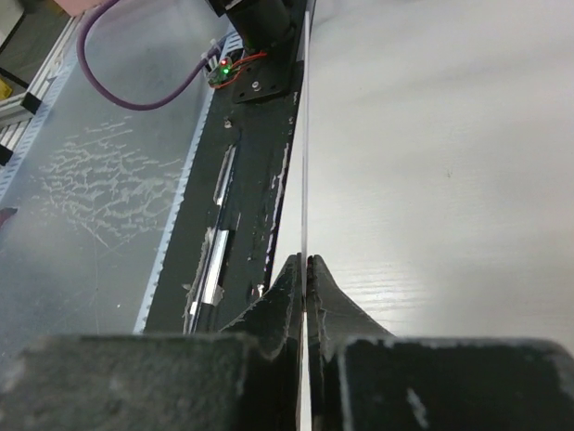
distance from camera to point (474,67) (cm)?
Its depth is about 34.0 cm.
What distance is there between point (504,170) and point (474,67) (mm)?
Roughly 112 mm in a straight line.
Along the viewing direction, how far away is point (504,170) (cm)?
The depth is 28.3 cm.
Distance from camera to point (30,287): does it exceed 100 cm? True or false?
False
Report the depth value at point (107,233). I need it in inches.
The depth is 17.7 in.
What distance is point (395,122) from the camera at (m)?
Maybe 0.350 m.
